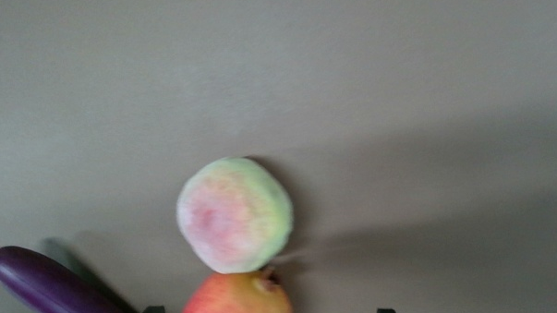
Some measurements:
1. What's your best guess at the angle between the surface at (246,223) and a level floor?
25°
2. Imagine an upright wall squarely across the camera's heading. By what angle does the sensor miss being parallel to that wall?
75°
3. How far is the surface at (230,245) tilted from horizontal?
9°
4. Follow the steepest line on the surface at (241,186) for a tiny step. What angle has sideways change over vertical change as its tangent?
44°
